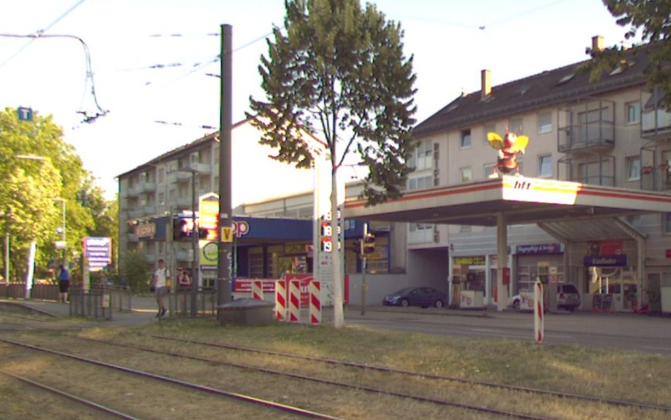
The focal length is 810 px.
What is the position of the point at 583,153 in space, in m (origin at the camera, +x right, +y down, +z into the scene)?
(13.73, -3.11, 43.64)

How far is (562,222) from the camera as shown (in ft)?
138

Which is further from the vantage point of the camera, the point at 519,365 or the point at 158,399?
the point at 519,365

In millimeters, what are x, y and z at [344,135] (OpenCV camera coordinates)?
(239, -1568, 17890)

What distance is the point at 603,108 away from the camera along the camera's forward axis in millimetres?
43551

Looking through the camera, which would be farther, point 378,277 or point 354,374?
point 378,277

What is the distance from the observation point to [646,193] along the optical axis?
3458 cm

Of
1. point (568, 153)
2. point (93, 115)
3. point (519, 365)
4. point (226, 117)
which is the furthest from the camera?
point (568, 153)

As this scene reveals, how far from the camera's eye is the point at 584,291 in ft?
148

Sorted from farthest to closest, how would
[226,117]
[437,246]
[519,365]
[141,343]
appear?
1. [437,246]
2. [226,117]
3. [141,343]
4. [519,365]

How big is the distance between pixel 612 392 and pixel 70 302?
24189 mm

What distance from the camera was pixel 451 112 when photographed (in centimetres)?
5861

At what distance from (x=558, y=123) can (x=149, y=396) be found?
131 feet

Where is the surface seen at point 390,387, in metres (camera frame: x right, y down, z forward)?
(0.72, 2.24, 10.47)

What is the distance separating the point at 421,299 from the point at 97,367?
39.1 metres

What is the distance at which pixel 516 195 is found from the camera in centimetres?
3071

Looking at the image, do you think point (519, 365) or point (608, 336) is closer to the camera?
point (519, 365)

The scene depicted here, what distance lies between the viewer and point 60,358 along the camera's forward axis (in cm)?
1524

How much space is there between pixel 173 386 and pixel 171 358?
4.11 metres

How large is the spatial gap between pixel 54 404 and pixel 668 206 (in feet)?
105

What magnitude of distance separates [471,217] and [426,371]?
2817 cm

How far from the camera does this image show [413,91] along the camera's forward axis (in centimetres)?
1836

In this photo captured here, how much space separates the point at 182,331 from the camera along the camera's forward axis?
71.3 feet
